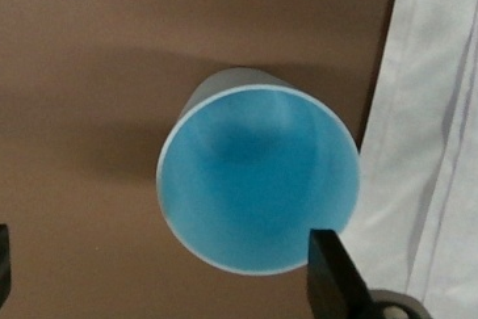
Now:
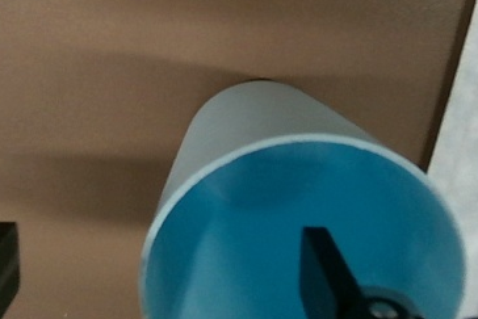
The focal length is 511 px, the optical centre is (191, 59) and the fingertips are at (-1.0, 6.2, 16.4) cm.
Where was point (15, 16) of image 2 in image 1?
[64, 22]
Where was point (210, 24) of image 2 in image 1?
[205, 27]
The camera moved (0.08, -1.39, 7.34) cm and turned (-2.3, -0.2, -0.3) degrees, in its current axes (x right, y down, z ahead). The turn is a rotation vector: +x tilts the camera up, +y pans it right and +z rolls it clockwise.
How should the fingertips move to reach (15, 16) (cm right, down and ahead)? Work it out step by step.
Same point in image 1: (64, 22)
Lens distortion: small
Without the rotation = (64, 22) rotated by (2.3, 0.2, 0.3) degrees = (66, 1)
Parallax in x = 66 - 15 = 51 px
Pixels from centre = 66 - 191 = -125 px
Depth = (focal length · move right - pixels from centre · move ahead) / parallax = (511 · 0.08 - (-125) · 7.34) / 51 = (40.88 - (-917.5)) / 51 = 958.38 / 51 = 18.8 cm
Right of the camera = (x - centre x) · depth / focal length = (15 - 191) · 18.8 / 511 = -6.5 cm
Down from the camera = (y - centre y) · depth / focal length = (16 - 59) · 18.8 / 511 = -1.6 cm
From the fingertips = (right, down, depth) - fingertips = (-6.5, -1.6, 18.8) - (-1.0, 6.2, 16.4) = (-5.5, -7.8, 2.4) cm
If I closed now, would that point be between the fingertips? no
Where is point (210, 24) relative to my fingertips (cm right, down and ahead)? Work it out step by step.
Same point in image 1: (205, 27)
Lens distortion: small
Without the rotation = (205, 27) rotated by (2.3, 0.2, 0.3) degrees = (207, 6)
Parallax in y = 6 - 24 = -18 px
Pixels from centre = 6 - 59 = -53 px
Depth = (focal length · move down - pixels from centre · move ahead) / parallax = (511 · (-1.39) - (-53) · 7.34) / (-18) = (-710.29 - (-389.02)) / (-18) = -321.27 / (-18) = 17.8 cm
Right of the camera = (x - centre x) · depth / focal length = (210 - 191) · 17.8 / 511 = 0.7 cm
Down from the camera = (y - centre y) · depth / focal length = (24 - 59) · 17.8 / 511 = -1.2 cm
From the fingertips = (right, down, depth) - fingertips = (0.7, -1.2, 17.8) - (-1.0, 6.2, 16.4) = (1.7, -7.4, 1.4) cm
If I closed now, would that point be between the fingertips? no
